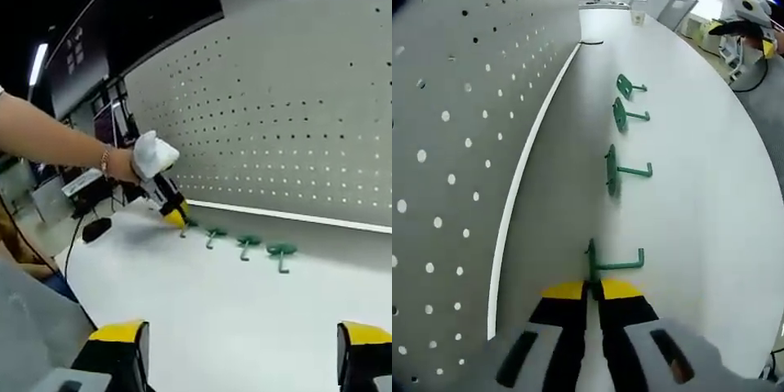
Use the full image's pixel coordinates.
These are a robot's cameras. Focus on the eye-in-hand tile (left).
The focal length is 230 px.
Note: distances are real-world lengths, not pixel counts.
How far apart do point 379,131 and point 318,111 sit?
3.57 inches

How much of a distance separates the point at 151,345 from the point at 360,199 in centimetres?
36.5

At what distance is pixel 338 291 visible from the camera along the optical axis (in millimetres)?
225

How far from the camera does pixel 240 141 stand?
15.87 inches

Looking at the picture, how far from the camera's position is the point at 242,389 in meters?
0.16

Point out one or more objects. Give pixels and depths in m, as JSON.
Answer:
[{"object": "pegboard", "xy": [346, 110], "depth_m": 0.250}]

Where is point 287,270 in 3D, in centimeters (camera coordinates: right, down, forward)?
(12.2, 10.2, 28.7)

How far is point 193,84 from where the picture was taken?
1.352 feet

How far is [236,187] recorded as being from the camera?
461 mm

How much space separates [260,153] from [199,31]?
0.26 metres

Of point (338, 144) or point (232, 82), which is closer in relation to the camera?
point (338, 144)

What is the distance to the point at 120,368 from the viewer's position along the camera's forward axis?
66 mm

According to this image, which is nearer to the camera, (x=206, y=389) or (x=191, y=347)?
(x=206, y=389)

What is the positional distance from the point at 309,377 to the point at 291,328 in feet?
0.21

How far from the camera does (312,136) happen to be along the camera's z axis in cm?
30.5

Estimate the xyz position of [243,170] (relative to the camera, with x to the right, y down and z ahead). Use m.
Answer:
(0.088, -0.048, 0.431)

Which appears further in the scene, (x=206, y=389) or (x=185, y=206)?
(x=185, y=206)

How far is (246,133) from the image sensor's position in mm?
386
